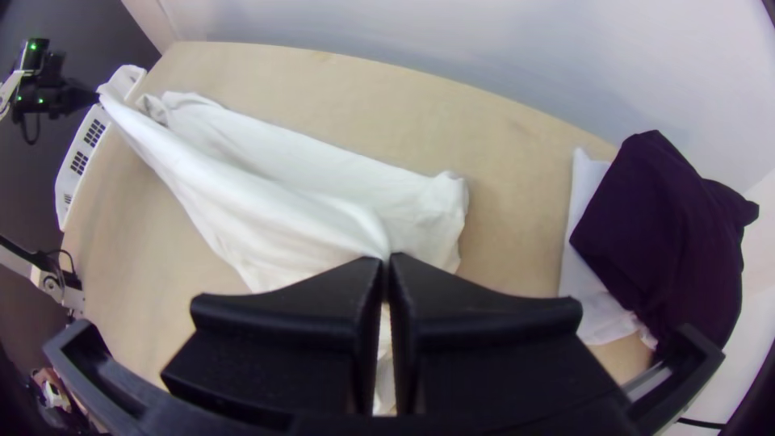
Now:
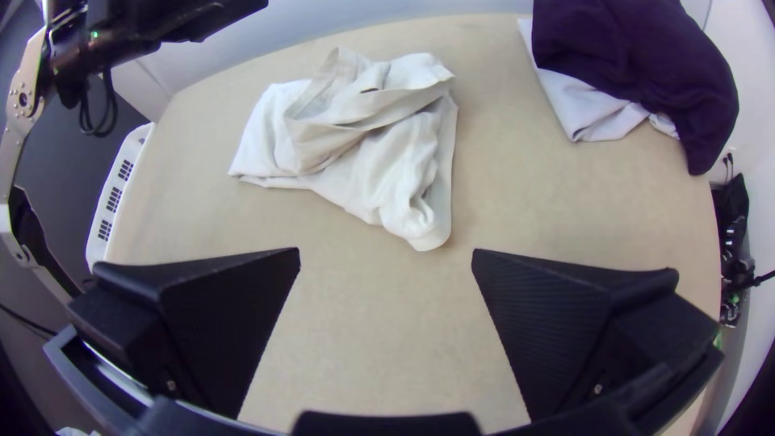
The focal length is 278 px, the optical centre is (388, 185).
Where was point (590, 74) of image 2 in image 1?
[614, 286]
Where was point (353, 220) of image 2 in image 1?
hidden
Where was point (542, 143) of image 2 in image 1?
hidden
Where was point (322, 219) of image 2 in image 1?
hidden
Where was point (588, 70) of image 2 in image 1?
[614, 283]
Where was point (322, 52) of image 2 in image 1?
[331, 81]
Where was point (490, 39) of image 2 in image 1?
[534, 162]
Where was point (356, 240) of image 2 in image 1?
hidden
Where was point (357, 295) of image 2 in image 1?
hidden
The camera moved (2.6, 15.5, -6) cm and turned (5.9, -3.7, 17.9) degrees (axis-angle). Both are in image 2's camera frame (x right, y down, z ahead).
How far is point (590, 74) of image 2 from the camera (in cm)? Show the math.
In image 1: (614, 286)
Lens distortion: too large to triangulate
Estimated depth ≈ 21.5 cm
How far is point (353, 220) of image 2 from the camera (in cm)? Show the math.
In image 1: hidden, so can't triangulate
Estimated depth ≈ 27.6 cm
